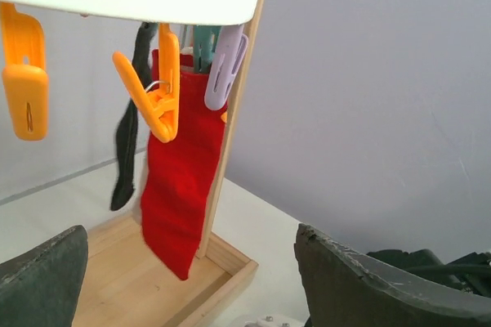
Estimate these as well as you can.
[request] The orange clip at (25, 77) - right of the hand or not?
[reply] no
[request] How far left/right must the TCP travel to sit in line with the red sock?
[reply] left: 0.8 cm
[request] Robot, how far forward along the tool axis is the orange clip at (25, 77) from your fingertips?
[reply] 5.0 cm
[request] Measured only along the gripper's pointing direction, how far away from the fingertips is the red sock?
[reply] 15.4 cm
